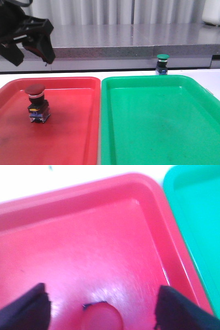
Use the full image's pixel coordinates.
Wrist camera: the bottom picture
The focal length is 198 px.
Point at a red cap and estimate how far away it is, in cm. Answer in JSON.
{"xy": [102, 324], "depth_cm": 16.8}
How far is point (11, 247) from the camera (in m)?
0.250
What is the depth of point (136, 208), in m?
0.279
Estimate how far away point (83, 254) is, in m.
0.257
